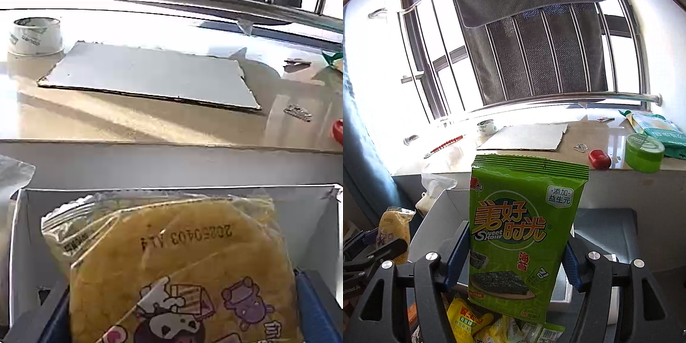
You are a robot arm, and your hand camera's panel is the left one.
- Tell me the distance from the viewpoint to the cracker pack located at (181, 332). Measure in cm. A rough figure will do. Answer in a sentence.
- Seen from the camera, the cracker pack located at (181, 332) lies at a depth of 9 centimeters.
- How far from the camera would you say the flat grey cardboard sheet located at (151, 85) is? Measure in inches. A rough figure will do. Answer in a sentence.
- The flat grey cardboard sheet located at (151, 85) sits 18 inches from the camera.
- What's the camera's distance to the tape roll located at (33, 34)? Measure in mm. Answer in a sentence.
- Seen from the camera, the tape roll located at (33, 34) lies at a depth of 503 millimeters.
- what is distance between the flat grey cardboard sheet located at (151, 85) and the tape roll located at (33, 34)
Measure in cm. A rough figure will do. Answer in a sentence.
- The flat grey cardboard sheet located at (151, 85) and the tape roll located at (33, 34) sit about 21 centimeters from each other.
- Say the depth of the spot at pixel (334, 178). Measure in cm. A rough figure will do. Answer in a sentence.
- In this image, the depth of the spot at pixel (334, 178) is roughly 41 centimeters.
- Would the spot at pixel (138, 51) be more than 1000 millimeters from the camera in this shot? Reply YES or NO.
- NO.
